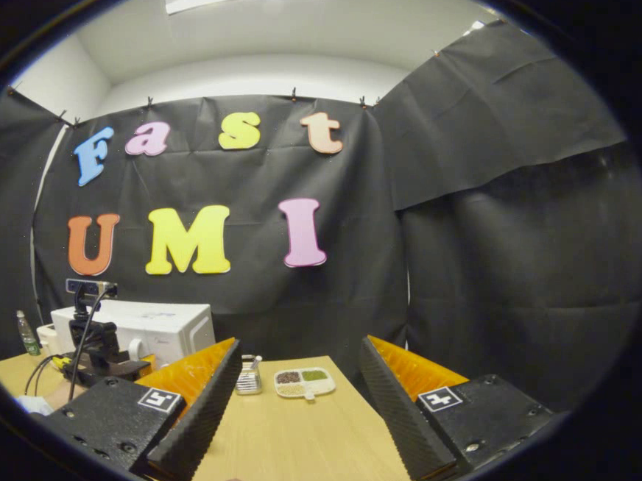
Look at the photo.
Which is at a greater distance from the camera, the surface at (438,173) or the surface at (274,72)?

surface at (274,72)

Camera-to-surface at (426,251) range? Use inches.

33.9

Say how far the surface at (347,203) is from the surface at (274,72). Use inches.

63.7

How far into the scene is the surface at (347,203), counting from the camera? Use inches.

38.8

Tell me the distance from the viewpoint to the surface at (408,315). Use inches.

36.9

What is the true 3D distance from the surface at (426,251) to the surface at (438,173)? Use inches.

13.6

